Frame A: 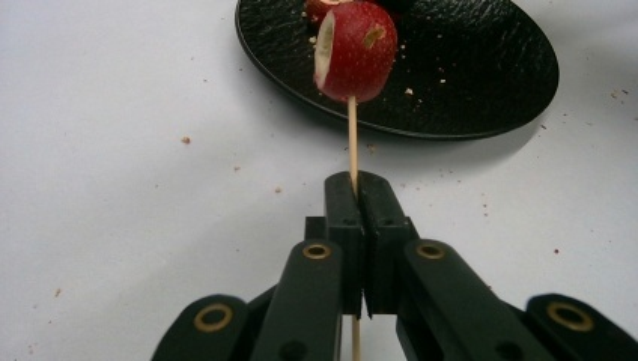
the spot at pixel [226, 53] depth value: 212 millimetres.
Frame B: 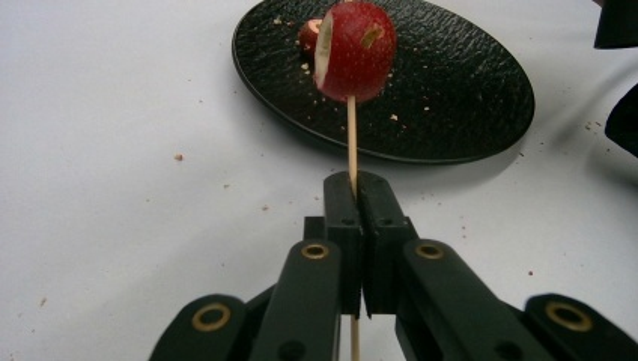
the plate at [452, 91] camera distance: 230 millimetres.
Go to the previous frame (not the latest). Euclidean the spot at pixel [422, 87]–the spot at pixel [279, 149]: 95 millimetres.
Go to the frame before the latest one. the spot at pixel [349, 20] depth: 95 millimetres.
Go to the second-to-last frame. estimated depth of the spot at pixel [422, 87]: 196 millimetres.
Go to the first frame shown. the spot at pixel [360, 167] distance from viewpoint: 170 millimetres.
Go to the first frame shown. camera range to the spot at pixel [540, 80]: 196 millimetres.
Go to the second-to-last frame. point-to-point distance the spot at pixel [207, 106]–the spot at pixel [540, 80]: 198 millimetres.
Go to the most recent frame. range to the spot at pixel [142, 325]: 124 millimetres.
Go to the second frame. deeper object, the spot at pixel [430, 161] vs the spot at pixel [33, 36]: The spot at pixel [33, 36].
